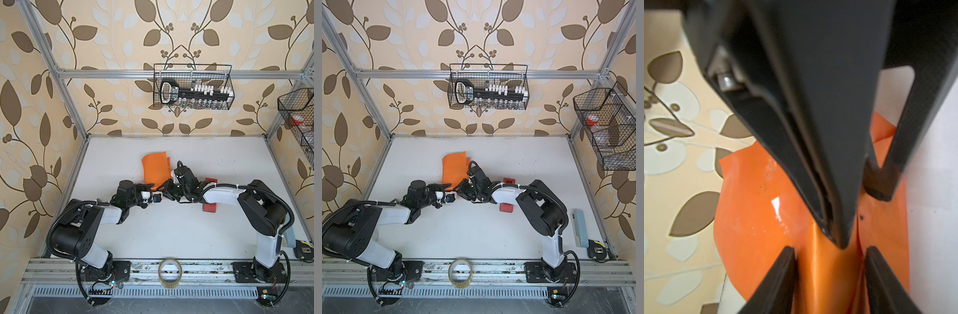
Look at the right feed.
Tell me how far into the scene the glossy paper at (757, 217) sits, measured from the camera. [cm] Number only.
15
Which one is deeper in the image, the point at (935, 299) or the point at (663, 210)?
point at (663, 210)
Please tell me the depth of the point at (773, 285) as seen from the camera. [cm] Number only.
7
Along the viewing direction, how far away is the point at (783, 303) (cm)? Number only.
8
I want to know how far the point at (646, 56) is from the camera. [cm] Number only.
44
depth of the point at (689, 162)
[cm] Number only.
47
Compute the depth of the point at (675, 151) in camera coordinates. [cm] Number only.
45
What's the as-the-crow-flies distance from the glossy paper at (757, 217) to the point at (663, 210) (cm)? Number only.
40
